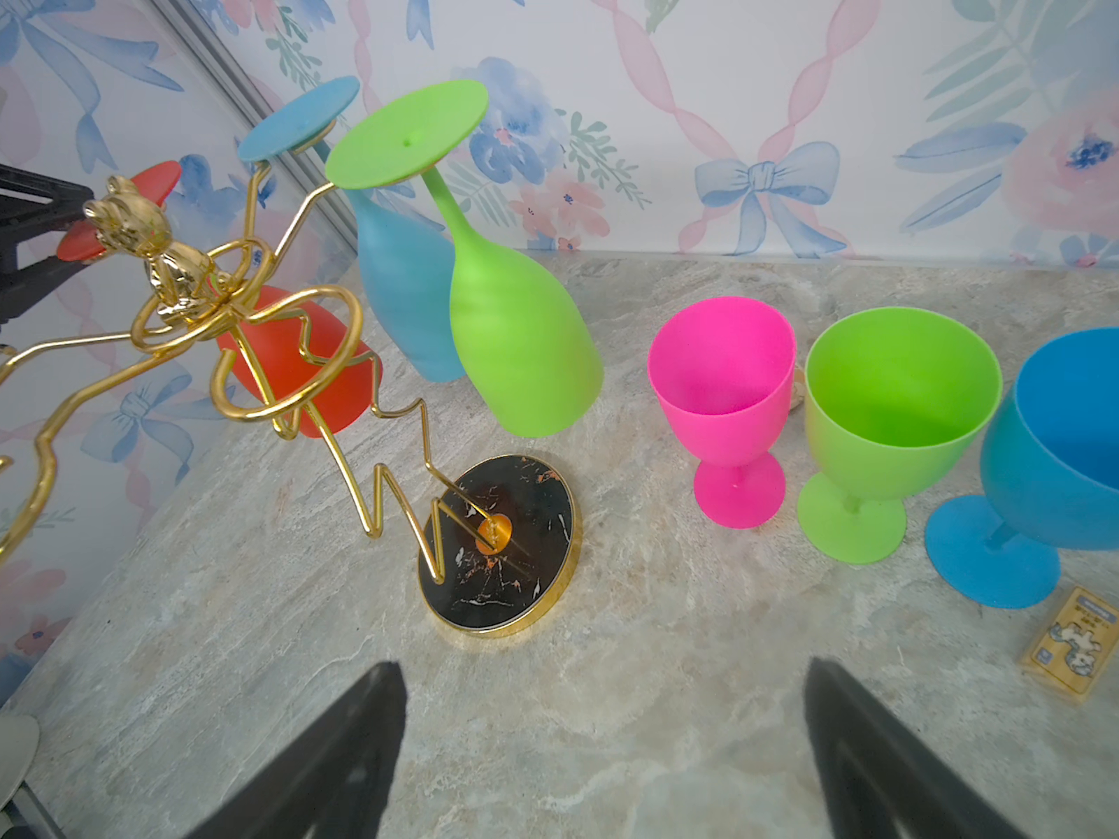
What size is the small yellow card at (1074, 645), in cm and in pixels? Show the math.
True size ≈ 6.0 cm
Opposite edges: (1050, 683), (1105, 601)
Size in pixels = √((1105 − 1050)² + (683 − 601)²) = 99 px
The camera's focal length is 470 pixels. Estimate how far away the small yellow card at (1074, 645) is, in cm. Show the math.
Distance from the camera = focal length × true size ÷ size in pixels = 470 × 6.0 ÷ 99 = 28.5 cm
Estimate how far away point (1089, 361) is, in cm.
22.4
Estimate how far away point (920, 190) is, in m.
0.439
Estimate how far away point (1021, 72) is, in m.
0.352
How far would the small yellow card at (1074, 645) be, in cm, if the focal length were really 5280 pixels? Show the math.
Distance from the camera = focal length × true size ÷ size in pixels = 5280 × 6.0 ÷ 99 = 320.0 cm
